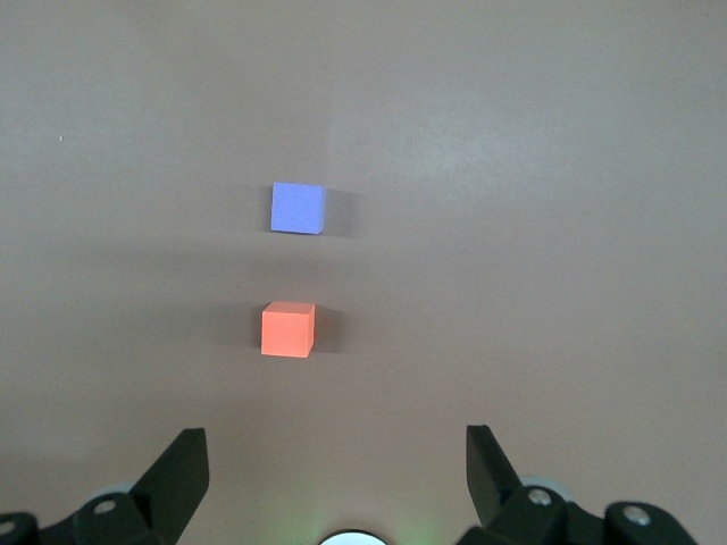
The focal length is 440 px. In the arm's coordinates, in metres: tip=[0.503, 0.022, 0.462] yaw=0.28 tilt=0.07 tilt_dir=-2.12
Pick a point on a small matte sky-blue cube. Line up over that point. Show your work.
Small matte sky-blue cube: at (299, 203)
Where the gripper would land: (372, 262)
Error right in the image ≈ -0.089 m
Error up in the image ≈ 0.084 m
Image right, in the arm's axes = (cos(yaw), sin(yaw)) = (cos(0.28), sin(0.28)) = (0.961, 0.276)
Image up, in the arm's axes = (-sin(yaw), cos(yaw)) = (-0.276, 0.961)
Move = error right × image right + error up × image up = -0.089 × (0.961, 0.276) + 0.084 × (-0.276, 0.961) = (-0.109, 0.056) m
New position = tip + move = (0.503, 0.022) + (-0.109, 0.056) = (0.394, 0.078) m
Distance to move = √((-0.109)² + 0.056²) = 0.123 m
Lined up to begin with (within 0.02 m)? 0.123 ≥ 0.02, so no
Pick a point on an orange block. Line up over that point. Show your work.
Orange block: at (289, 323)
Where the gripper would land: (372, 262)
Error right in the image ≈ -0.109 m
Error up in the image ≈ -0.071 m
Image right, in the arm's axes = (cos(yaw), sin(yaw)) = (cos(0.28), sin(0.28)) = (0.961, 0.276)
Image up, in the arm's axes = (-sin(yaw), cos(yaw)) = (-0.276, 0.961)
Move = error right × image right + error up × image up = -0.109 × (0.961, 0.276) + (-0.071) × (-0.276, 0.961) = (-0.085, -0.098) m
New position = tip + move = (0.503, 0.022) + (-0.085, -0.098) = (0.418, -0.076) m
Distance to move = √((-0.085)² + (-0.098)²) = 0.130 m
Lined up to begin with (within 0.02 m)? 0.130 ≥ 0.02, so no
